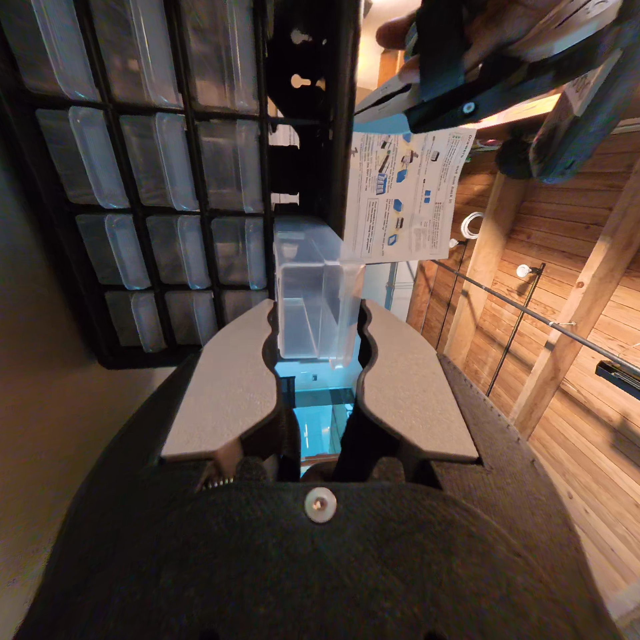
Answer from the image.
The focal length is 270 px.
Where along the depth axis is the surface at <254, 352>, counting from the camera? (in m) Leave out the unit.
0.092
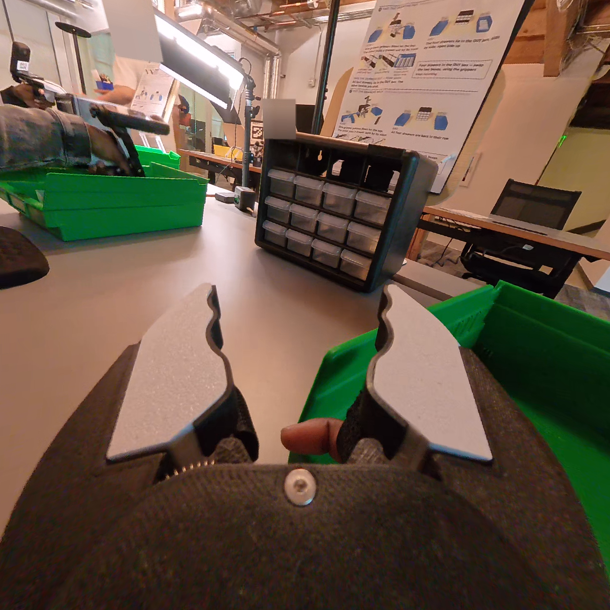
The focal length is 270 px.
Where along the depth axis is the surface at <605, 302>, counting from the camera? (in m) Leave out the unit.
3.194
